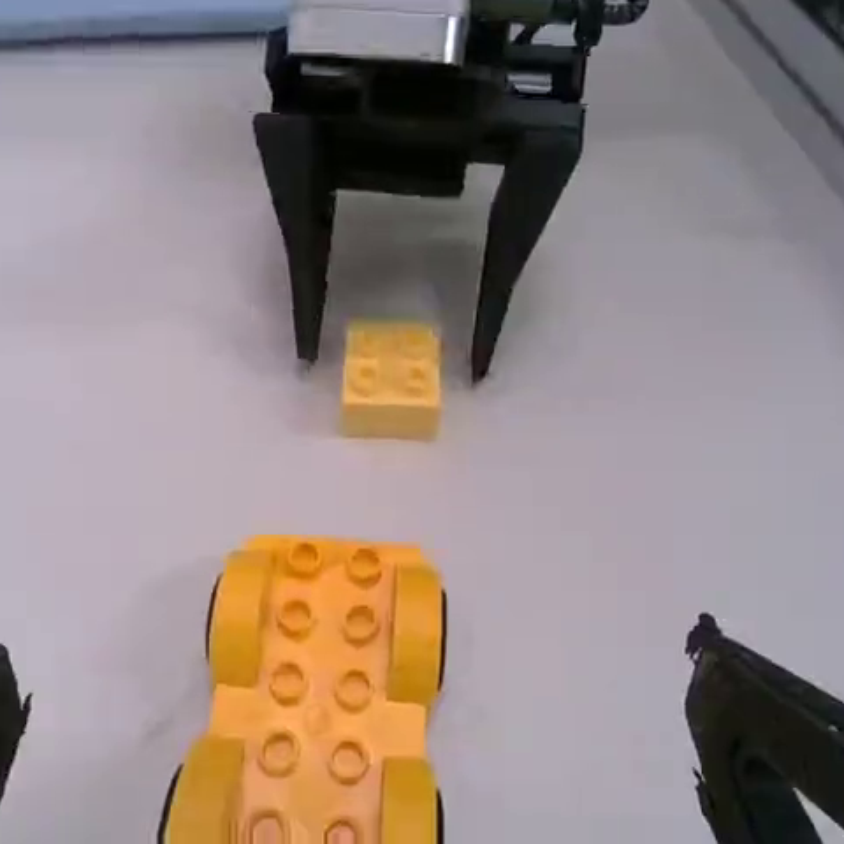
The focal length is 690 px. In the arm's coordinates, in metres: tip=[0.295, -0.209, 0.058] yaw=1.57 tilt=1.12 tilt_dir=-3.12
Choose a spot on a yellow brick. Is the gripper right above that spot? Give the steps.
Yellow brick: pixel (389, 378)
Going straight down, the gripper lands at: (373, 779)
Error right in the image ≈ 0.009 m
Error up in the image ≈ 0.121 m
Image right, in the arm's axes = (cos(yaw), sin(yaw)) = (cos(1.57), sin(1.57)) = (0.001, 1.000)
Image up, in the arm's axes = (-sin(yaw), cos(yaw)) = (-1.000, 0.001)
Move = error right · image right + error up · image up = 0.009 · (0.001, 1.000) + 0.121 · (-1.000, 0.001) = (-0.121, 0.009) m
Goal = tip + move = (0.295, -0.209) + (-0.121, 0.009) = (0.174, -0.200) m
Length of the move = √((-0.121)² + 0.009²) = 0.121 m
Lined up (within 0.02 m)? 0.121 ≥ 0.02, so no
